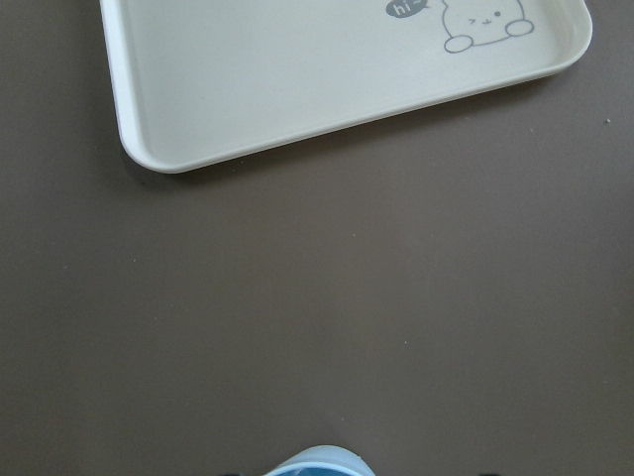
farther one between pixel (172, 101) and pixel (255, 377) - Pixel (172, 101).
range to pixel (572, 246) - 267 millimeters.
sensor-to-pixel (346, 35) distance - 309 millimeters.
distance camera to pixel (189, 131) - 301 millimeters.
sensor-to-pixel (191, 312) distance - 276 millimeters.
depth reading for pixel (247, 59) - 310 millimeters.
